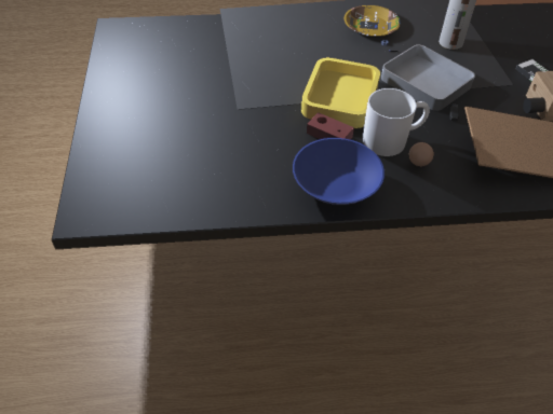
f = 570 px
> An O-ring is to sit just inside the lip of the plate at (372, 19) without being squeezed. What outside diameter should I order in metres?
0.121
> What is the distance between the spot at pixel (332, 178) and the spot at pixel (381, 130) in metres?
0.122
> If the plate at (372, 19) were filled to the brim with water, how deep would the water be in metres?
0.014
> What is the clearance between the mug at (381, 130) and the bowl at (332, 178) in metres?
0.027
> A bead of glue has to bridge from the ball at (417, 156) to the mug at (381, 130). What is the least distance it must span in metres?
0.018
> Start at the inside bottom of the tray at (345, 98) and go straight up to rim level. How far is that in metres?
0.025
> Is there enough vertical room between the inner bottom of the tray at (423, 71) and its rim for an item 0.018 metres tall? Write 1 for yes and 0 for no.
1
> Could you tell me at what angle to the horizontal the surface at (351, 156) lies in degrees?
42
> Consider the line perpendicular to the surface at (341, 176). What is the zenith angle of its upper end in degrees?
0
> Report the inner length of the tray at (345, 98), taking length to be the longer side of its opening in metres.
0.146
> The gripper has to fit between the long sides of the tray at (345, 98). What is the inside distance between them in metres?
0.115
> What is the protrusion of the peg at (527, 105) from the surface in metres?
0.031
